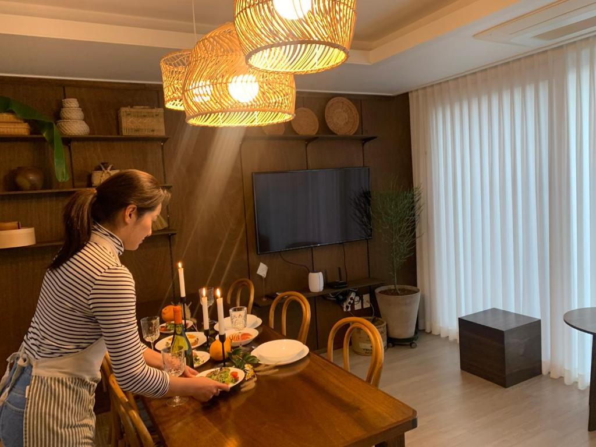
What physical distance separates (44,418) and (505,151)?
364cm

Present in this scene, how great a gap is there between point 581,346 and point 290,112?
9.27 feet

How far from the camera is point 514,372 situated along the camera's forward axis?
11.3ft

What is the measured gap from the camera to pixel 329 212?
14.2ft

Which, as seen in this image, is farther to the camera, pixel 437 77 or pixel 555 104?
pixel 437 77

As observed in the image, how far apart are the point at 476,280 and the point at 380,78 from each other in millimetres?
1968

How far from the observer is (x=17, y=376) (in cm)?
153

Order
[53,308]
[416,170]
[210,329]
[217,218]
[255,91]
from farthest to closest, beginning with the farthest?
[416,170], [217,218], [210,329], [255,91], [53,308]

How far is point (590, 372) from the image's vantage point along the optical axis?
3.11 meters

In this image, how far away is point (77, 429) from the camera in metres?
1.54

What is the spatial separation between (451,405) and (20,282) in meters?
3.15

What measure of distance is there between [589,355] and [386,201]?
199 cm

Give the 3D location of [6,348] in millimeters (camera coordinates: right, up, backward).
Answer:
(-2069, -885, -3324)

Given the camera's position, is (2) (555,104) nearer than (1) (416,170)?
Yes

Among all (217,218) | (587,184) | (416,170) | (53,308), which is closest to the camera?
(53,308)

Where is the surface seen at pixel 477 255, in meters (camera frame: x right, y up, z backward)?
(1.59, -0.28, -4.16)

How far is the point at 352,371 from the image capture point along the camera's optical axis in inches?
154

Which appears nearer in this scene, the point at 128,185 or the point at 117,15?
the point at 128,185

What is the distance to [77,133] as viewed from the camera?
327 cm

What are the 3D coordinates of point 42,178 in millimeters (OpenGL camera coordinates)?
(-1769, 312, -3242)

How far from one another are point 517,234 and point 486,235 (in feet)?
1.06

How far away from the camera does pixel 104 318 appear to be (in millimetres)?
1406

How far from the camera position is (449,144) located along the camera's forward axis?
4.36 metres
